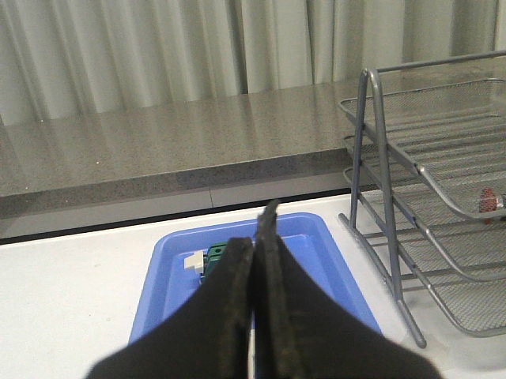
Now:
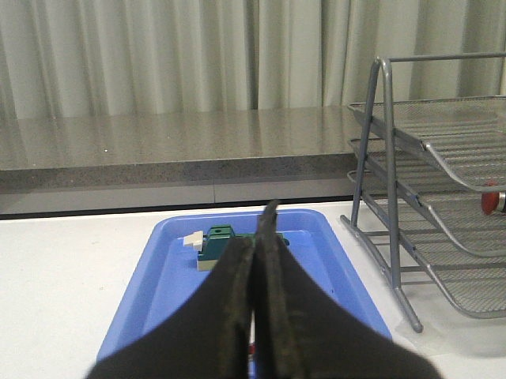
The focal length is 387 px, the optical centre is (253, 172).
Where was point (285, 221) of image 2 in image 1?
[284, 226]
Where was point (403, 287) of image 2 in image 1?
[404, 295]
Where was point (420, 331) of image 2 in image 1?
[424, 346]
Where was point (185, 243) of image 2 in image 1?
[186, 266]
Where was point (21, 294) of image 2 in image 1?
[30, 331]
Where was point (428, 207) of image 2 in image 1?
[426, 230]
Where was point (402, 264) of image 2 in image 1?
[402, 273]
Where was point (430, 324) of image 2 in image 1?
[433, 336]
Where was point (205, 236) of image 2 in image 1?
[205, 256]
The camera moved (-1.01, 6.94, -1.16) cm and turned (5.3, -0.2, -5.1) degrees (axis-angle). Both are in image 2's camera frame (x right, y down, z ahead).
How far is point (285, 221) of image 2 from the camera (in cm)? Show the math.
In image 1: (284, 226)
Lens distortion: small
Corrected for the turn = (284, 226) rotated by (-5.3, 0.2, 5.1) degrees = (279, 266)
Disparity in y = 266 − 221 = 45 px
Pixels from centre = 266 − 172 = 94 px
Depth = (focal length × move down − pixels from centre × move ahead) / disparity = (387 × 6.94 − 94 × (-1.16)) / 45 = (2685.78 − (-109.04)) / 45 = 2794.82 / 45 = 62.1 cm
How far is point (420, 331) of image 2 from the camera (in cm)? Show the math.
In image 1: (424, 346)
Lens distortion: small
Corrected for the turn = (424, 346) rotated by (-5.3, 0.2, 5.1) degrees = (416, 407)
Disparity in y = 407 − 331 = 76 px
Pixels from centre = 407 − 172 = 235 px
Depth = (focal length × move down − pixels from centre × move ahead) / disparity = (387 × 6.94 − 235 × (-1.16)) / 76 = (2685.78 − (-272.6)) / 76 = 2958.38 / 76 = 38.9 cm
